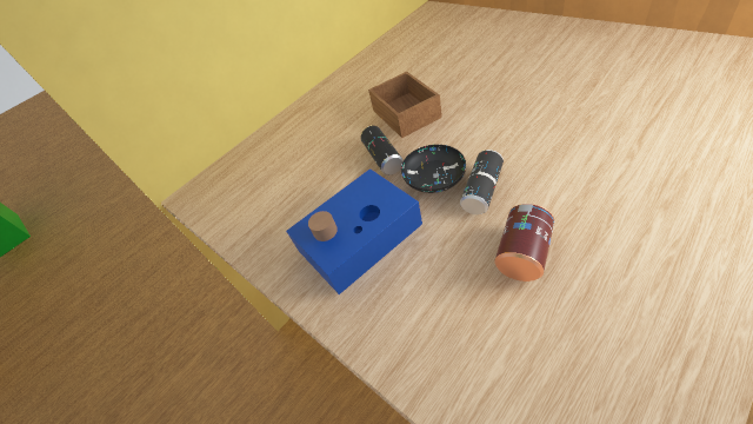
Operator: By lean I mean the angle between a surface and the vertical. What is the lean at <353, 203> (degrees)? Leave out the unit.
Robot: 90
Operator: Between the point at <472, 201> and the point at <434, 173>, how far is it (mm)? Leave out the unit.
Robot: 139
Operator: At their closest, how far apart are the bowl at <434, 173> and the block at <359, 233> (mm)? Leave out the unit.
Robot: 39
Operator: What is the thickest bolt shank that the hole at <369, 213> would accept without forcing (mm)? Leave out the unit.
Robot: 39
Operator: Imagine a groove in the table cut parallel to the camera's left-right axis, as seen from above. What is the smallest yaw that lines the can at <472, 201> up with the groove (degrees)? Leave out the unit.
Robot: 66
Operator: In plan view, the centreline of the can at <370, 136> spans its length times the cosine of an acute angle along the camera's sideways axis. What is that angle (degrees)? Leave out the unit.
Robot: 67
